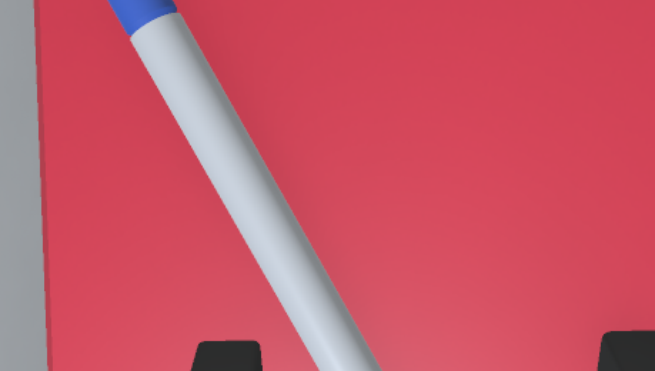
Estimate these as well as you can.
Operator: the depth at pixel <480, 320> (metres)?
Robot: 0.112 m
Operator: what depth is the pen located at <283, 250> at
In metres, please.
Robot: 0.107 m
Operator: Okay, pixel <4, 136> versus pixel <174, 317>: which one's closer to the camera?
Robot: pixel <174, 317>
